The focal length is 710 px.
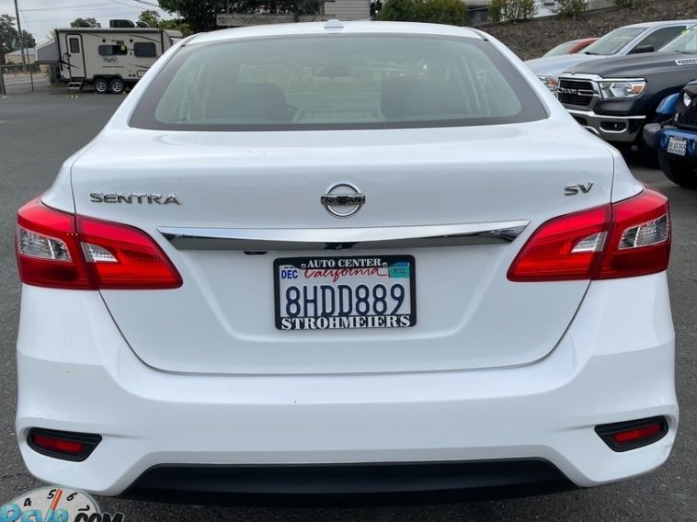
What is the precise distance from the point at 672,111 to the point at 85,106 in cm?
2149

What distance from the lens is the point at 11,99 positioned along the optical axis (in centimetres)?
2995

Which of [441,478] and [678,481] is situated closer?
[441,478]

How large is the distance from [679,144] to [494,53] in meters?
4.88

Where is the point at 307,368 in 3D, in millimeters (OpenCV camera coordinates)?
(-106, 275, 1832)

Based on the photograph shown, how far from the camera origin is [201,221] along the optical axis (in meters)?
1.75

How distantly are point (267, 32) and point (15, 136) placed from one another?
12.7 meters

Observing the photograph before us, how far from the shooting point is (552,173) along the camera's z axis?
1794mm

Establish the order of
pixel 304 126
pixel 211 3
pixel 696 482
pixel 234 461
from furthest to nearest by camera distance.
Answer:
pixel 211 3, pixel 696 482, pixel 304 126, pixel 234 461

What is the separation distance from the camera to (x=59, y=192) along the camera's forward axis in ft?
6.05

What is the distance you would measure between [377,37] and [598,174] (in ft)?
4.21

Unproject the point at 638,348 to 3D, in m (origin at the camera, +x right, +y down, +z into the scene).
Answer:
(0.76, 0.23, 1.89)

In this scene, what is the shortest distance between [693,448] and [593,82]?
7.39 metres

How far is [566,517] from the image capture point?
245 centimetres

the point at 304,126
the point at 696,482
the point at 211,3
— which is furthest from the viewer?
the point at 211,3

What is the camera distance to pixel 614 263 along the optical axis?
6.18 feet

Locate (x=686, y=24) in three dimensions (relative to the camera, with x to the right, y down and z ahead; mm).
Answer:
(5769, -4049, 12226)

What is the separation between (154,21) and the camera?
7009 centimetres

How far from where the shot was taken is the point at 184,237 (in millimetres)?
1757

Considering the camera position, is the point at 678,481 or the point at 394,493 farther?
the point at 678,481

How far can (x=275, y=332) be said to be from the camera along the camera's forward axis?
1835 millimetres

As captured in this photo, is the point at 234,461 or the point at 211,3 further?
the point at 211,3

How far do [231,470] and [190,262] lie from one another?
54 centimetres
